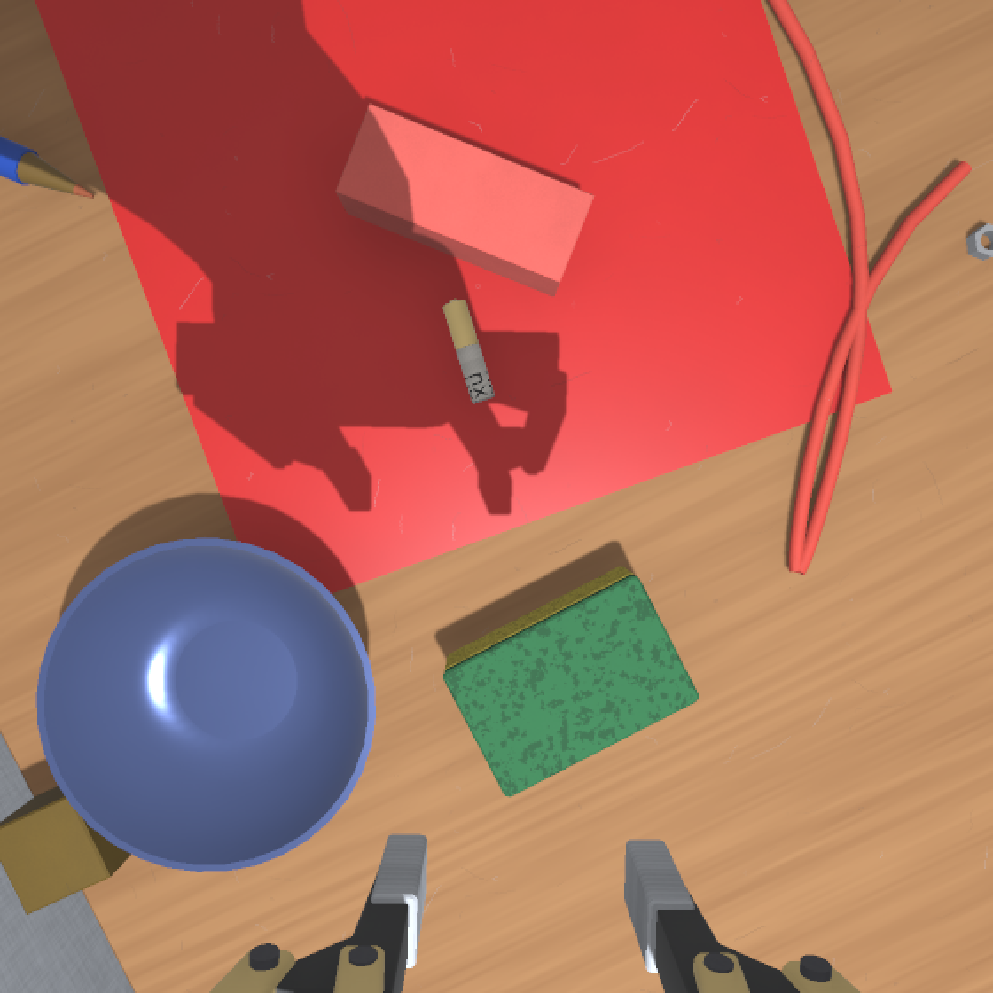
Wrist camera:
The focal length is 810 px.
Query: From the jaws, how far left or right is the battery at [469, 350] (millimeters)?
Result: 16 left
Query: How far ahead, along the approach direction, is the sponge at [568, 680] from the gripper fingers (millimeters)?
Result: 162
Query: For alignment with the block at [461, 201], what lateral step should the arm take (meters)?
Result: 0.019 left
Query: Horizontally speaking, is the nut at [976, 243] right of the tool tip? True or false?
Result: true
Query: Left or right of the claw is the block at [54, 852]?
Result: left
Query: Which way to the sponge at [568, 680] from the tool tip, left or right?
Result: right
